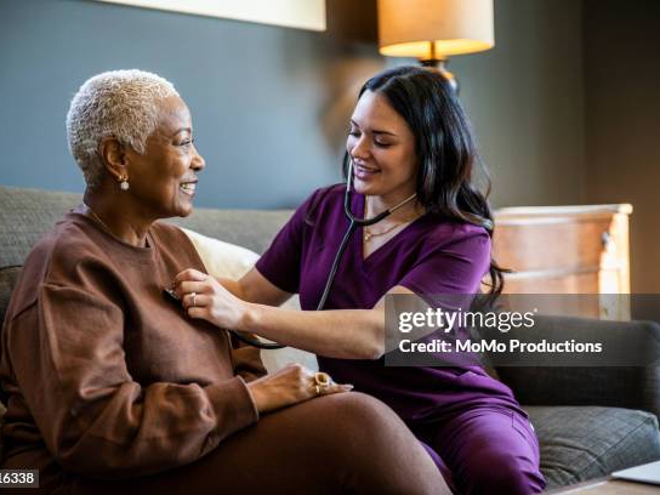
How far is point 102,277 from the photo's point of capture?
4.66ft

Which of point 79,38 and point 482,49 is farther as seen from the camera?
point 482,49

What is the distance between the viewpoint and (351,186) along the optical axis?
198 centimetres

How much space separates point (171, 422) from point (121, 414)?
71mm

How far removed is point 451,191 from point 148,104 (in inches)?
25.6

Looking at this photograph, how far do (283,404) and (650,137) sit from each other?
326 centimetres

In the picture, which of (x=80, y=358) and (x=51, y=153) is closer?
(x=80, y=358)

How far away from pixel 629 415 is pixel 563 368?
0.23m

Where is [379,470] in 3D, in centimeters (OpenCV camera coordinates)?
(7, 30, 134)

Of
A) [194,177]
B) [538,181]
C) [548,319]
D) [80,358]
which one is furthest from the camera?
[538,181]

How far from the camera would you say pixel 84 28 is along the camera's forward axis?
8.35 feet

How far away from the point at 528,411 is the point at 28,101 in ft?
4.67

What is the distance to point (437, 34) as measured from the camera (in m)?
3.09

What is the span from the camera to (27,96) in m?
2.43

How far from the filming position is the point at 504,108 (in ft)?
13.2

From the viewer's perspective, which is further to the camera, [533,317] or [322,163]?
[322,163]

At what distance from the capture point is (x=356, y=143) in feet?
6.38

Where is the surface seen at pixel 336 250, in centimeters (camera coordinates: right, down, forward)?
(1, 1, 192)

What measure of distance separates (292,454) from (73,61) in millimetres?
1519

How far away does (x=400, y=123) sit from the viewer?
6.21 feet

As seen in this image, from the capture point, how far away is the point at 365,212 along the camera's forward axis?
1.96 meters

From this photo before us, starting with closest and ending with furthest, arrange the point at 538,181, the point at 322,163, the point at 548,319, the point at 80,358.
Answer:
the point at 80,358
the point at 548,319
the point at 322,163
the point at 538,181

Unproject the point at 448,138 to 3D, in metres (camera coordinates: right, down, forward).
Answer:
(0.23, -0.21, 1.92)
